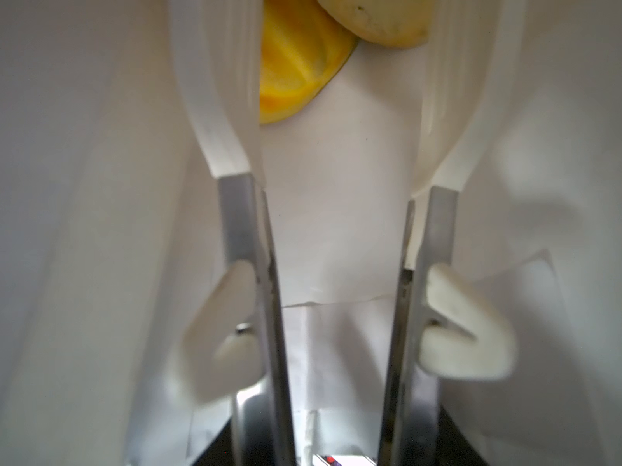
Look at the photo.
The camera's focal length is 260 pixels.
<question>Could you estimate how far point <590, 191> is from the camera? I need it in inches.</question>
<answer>Close to 4.7 in.</answer>
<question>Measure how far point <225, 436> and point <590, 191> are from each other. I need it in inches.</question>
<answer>~7.3 in</answer>
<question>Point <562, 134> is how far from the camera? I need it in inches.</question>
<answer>Maybe 4.8 in.</answer>
